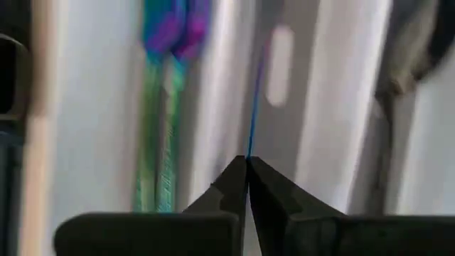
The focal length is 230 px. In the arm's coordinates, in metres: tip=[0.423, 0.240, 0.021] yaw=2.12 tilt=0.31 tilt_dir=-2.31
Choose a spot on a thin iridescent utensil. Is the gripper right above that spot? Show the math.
Thin iridescent utensil: at (254, 107)
Where the gripper would land: (249, 160)
Offset right in the picture ≈ 0.002 m
Offset up in the picture ≈ 0.028 m
Picture right, in the arm's axes = (cos(yaw), sin(yaw)) = (cos(2.12), sin(2.12)) = (-0.522, 0.853)
Picture up, in the arm's axes = (-sin(yaw), cos(yaw)) = (-0.853, -0.522)
Move = offset right × picture right + offset up × picture up = 0.002 × (-0.522, 0.853) + 0.028 × (-0.853, -0.522) = (-0.025, -0.013) m
New position = tip + move = (0.423, 0.240) + (-0.025, -0.013) = (0.398, 0.227) m
Length of the move = √((-0.025)² + (-0.013)²) = 0.028 m
Lined up (within 0.02 m)? 0.028 ≥ 0.02, so no
